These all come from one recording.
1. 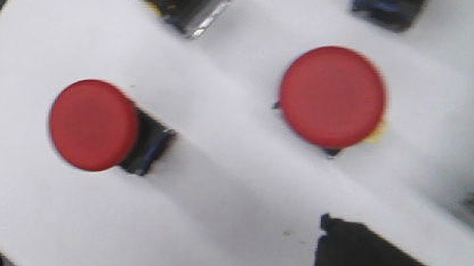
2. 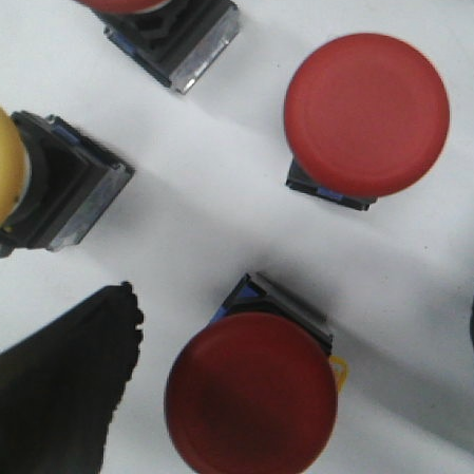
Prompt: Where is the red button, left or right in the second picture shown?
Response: Right.

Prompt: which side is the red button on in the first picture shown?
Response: Left.

